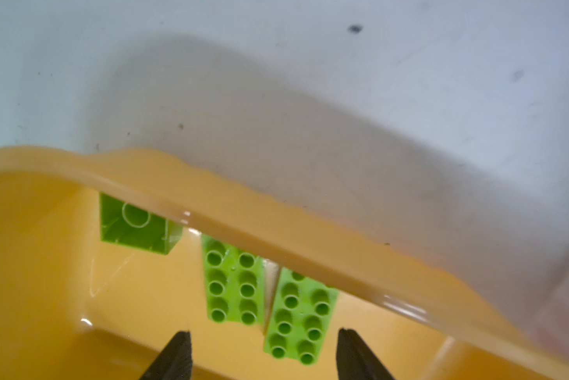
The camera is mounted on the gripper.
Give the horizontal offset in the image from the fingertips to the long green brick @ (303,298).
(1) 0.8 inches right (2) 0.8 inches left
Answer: (1)
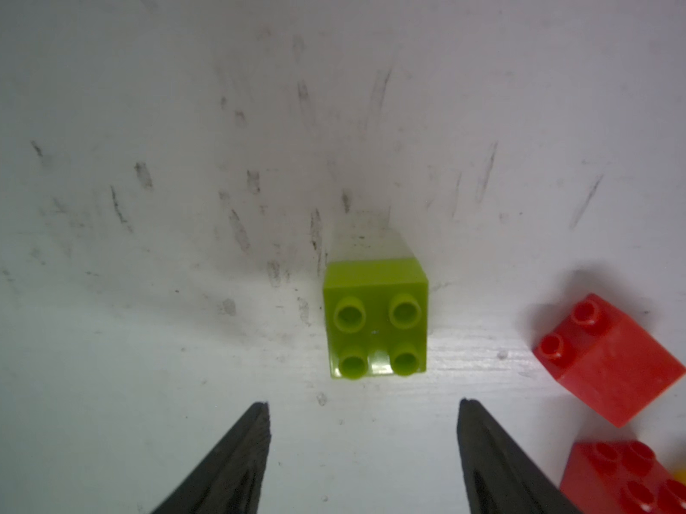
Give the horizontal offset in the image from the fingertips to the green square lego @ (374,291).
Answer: 0.1 inches right
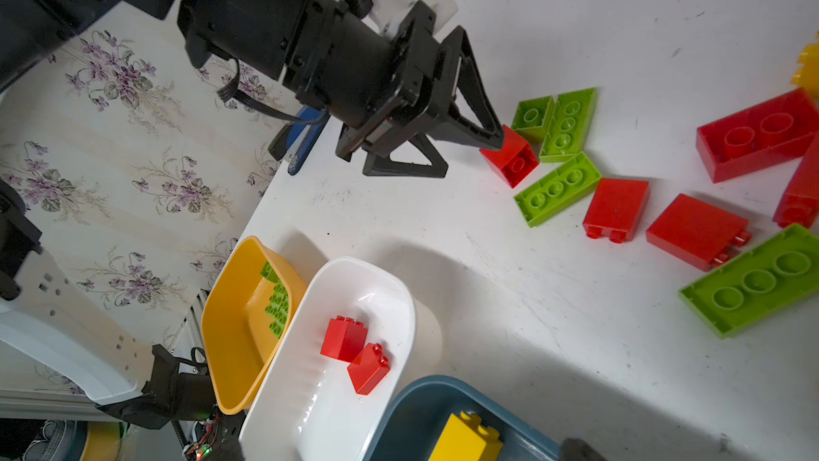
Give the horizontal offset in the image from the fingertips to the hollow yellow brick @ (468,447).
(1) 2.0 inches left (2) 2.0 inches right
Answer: (2)
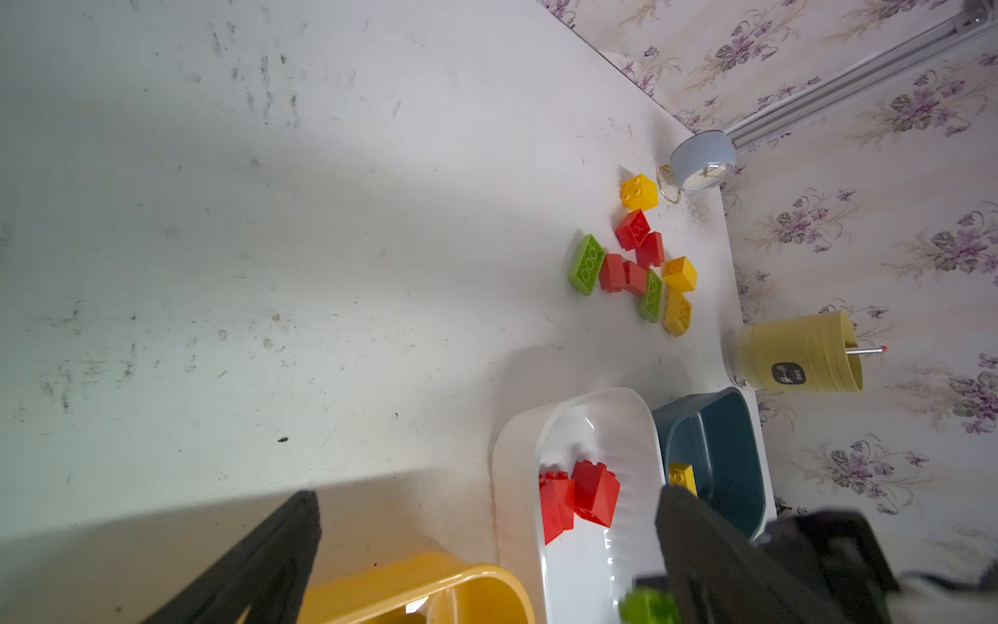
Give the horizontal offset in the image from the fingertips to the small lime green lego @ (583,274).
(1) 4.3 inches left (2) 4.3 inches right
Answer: (2)
